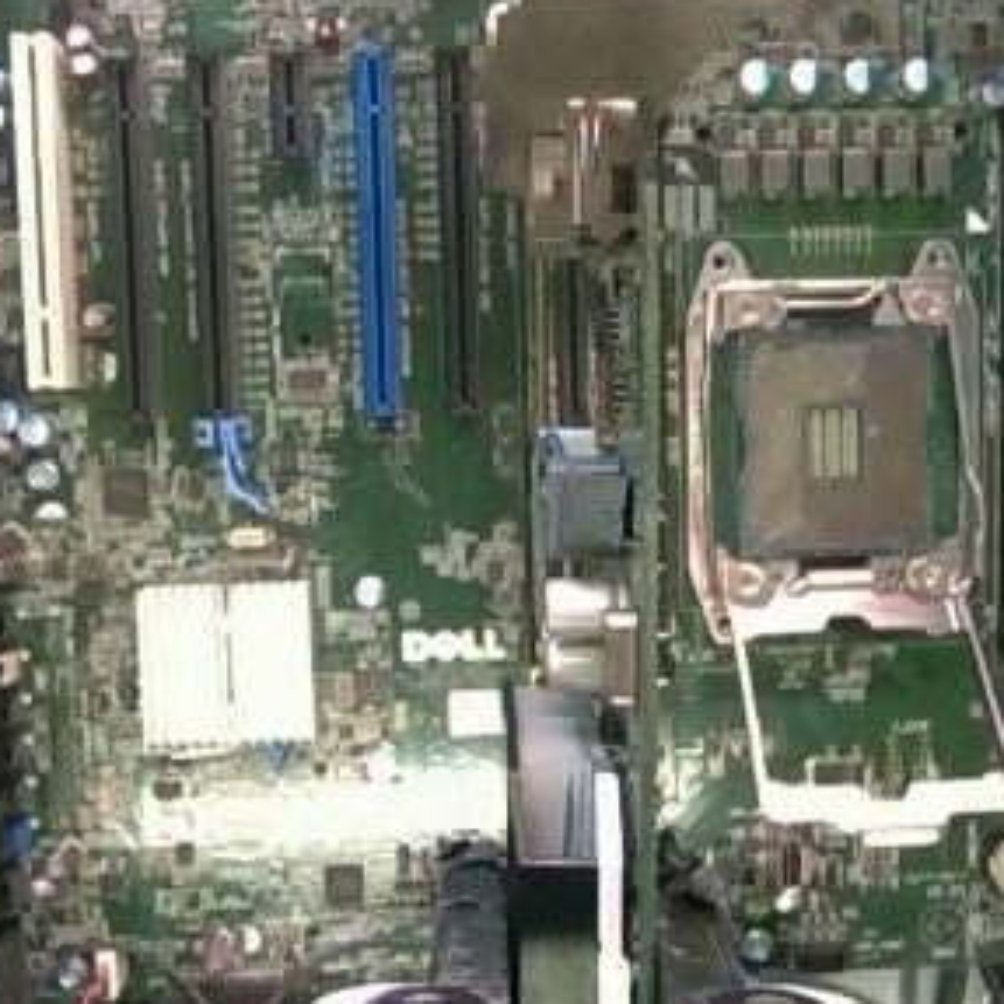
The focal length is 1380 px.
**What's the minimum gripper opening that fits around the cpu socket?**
roughly 7.6 cm

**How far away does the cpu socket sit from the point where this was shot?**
roughly 35.4 cm

